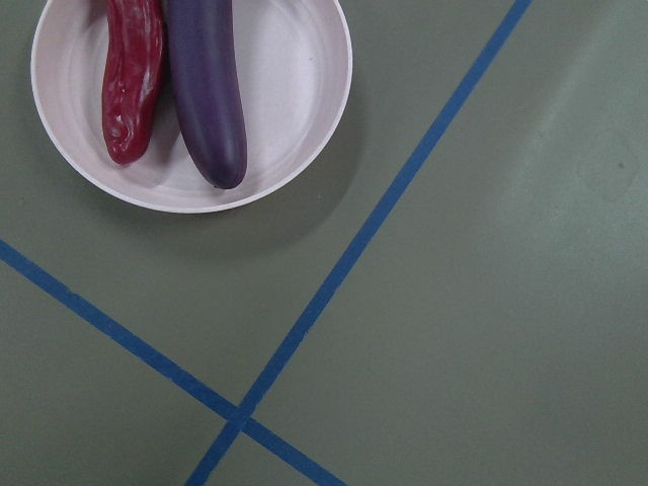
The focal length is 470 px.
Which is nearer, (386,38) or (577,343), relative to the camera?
(577,343)

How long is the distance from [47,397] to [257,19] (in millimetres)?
279

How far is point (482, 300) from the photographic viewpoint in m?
0.30

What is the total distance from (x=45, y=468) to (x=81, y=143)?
0.20 metres

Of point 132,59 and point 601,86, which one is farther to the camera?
point 601,86

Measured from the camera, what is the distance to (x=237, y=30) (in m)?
0.32

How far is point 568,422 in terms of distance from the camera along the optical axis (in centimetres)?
29.7

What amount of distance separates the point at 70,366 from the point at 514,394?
0.28 m

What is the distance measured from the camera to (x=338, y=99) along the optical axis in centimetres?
29.4

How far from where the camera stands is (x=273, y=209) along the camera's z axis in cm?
30.8

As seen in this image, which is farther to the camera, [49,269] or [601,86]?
[601,86]

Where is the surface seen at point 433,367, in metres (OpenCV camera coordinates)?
(0.070, 0.077, 0.298)

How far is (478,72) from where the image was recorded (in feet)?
1.07

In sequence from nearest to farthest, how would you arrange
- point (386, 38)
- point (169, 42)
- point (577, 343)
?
1. point (169, 42)
2. point (577, 343)
3. point (386, 38)

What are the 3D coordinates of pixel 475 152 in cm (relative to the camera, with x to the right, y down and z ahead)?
(10.2, -6.3, 31.7)

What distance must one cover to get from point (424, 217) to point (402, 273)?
0.133 ft

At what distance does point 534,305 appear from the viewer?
1.002 feet

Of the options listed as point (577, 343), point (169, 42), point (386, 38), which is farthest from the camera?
point (386, 38)

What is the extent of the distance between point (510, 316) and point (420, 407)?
0.271 ft

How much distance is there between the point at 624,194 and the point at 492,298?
0.383 feet

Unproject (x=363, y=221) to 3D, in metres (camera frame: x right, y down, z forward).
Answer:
(0.026, -0.016, 0.309)

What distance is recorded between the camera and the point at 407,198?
1.022ft

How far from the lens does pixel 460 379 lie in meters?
0.30
